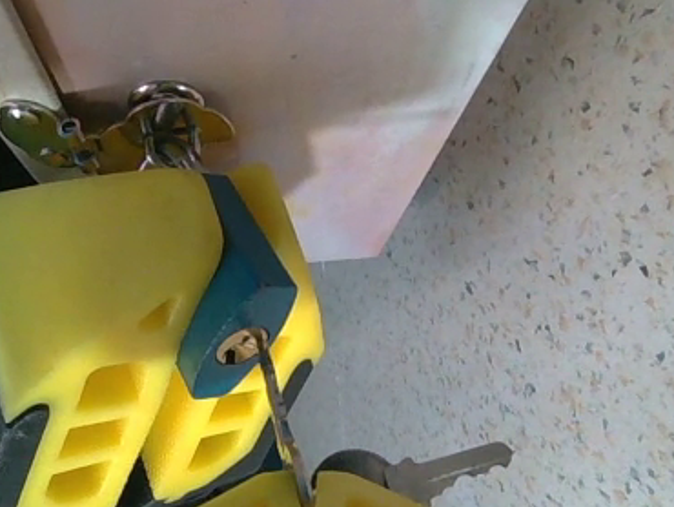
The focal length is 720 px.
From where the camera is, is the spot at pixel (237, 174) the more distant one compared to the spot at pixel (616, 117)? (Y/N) N
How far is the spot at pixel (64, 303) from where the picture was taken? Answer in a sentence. Seen from the camera, the spot at pixel (64, 303) lies at a depth of 9.2 cm.
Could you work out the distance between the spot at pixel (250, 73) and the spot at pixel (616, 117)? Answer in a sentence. The vector from the spot at pixel (250, 73) to the spot at pixel (616, 117) has a length of 7.4 cm.
